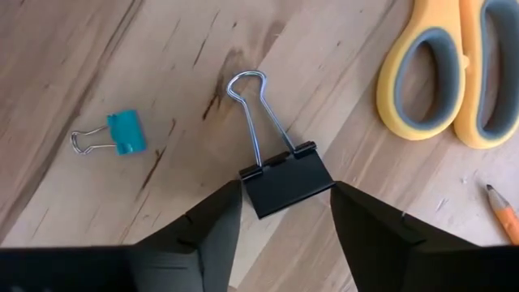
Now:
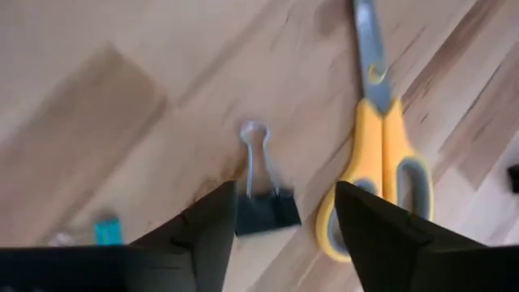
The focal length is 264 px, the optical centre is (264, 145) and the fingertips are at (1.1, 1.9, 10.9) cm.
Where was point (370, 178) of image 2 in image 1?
[443, 27]
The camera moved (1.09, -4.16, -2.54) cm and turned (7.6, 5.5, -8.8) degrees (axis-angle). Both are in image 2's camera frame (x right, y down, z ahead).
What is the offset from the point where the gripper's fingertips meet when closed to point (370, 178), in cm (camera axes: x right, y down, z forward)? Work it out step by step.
Match in image 1: (443, 27)
Lens distortion: small
Corrected for the turn = (443, 27) rotated by (-7.6, -5.5, 8.8) degrees = (414, 96)
Parallax in y = 96 - 178 = -82 px
Pixels from centre = 96 - 145 = -49 px
Depth = (focal length · move down - pixels from centre · move ahead) / parallax = (264 · (-4.16) - (-49) · (-2.54)) / (-82) = (-1098.24 - 124.46) / (-82) = -1222.7 / (-82) = 14.9 cm
Right of the camera = (x - centre x) · depth / focal length = (370 - 264) · 14.9 / 264 = 6.0 cm
Down from the camera = (y - centre y) · depth / focal length = (178 - 145) · 14.9 / 264 = 1.9 cm
From the fingertips = (right, down, depth) - fingertips = (6.0, 1.9, 14.9) - (1.1, 1.9, 10.9) = (4.9, 0.0, 4.0) cm
Is that point where the fingertips would close? no
